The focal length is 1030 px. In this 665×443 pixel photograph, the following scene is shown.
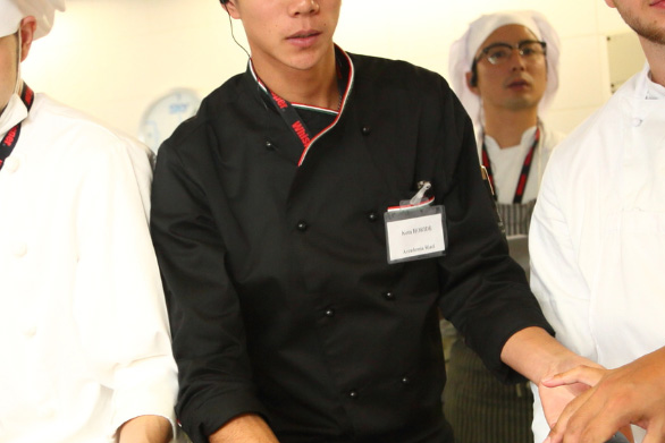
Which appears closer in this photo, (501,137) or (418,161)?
(418,161)

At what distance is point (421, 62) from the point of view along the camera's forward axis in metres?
4.64

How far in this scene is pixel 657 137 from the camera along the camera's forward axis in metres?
1.68

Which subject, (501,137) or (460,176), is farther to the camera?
(501,137)

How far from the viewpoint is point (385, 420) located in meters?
1.75

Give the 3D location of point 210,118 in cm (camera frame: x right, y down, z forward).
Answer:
(-21, -18, 179)

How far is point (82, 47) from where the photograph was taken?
5.14 meters

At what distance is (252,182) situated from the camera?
1.74m

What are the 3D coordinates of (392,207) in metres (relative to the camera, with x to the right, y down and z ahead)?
(0.10, -0.02, 1.77)

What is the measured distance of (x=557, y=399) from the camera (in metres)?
1.44

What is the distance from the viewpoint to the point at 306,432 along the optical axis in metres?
1.75

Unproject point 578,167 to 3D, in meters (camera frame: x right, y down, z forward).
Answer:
(0.40, -0.09, 1.74)

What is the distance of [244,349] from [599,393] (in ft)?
1.96

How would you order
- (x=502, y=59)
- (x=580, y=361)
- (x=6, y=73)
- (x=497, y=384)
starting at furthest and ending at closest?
(x=502, y=59) > (x=497, y=384) > (x=6, y=73) > (x=580, y=361)

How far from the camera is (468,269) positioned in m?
1.76

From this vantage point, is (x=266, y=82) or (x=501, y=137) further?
(x=501, y=137)

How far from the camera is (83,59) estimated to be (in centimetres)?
514

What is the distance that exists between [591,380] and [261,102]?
2.42 feet

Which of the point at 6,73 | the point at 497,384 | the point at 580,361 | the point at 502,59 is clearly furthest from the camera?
the point at 502,59

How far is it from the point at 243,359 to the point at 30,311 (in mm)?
398

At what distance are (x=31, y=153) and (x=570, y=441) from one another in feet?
3.45

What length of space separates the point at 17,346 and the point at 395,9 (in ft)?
10.9

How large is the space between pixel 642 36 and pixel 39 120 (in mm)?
1000
